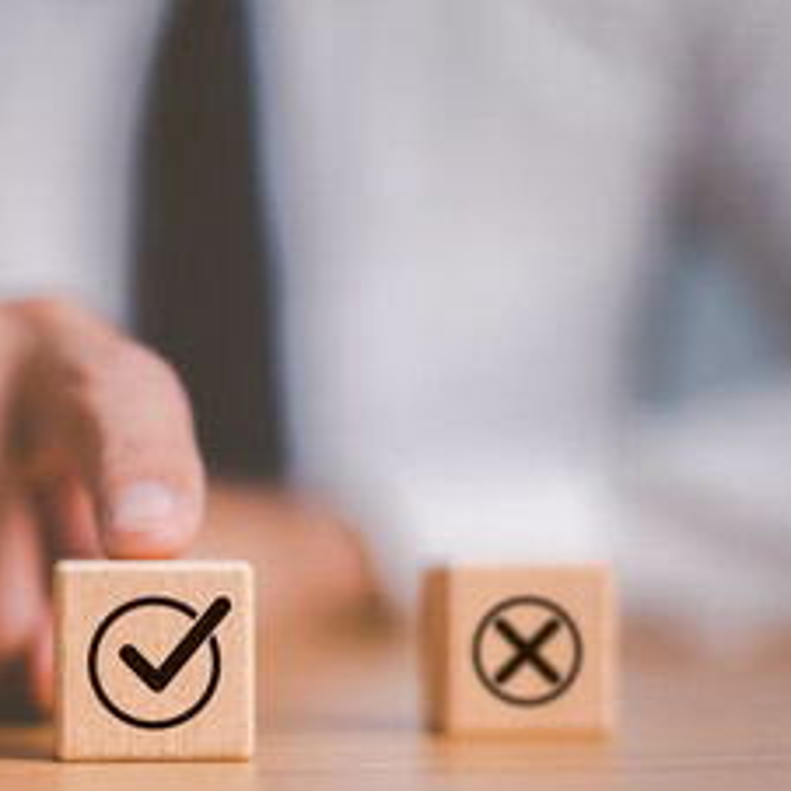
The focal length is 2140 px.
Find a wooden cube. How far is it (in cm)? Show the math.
Position in the image: (155, 659)
Endpoints: (71, 561), (236, 757)
Span in pixels = sqrt((236 - 71)^2 + (757 - 561)^2) = 256 px
Physical span: about 3.9 cm
Distance from the camera = focal length * physical span / span in pixels = 2140 * 3.9 / 256 = 32.6 cm
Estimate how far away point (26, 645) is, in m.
0.379
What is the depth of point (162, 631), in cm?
32.9
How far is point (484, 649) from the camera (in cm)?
36.2
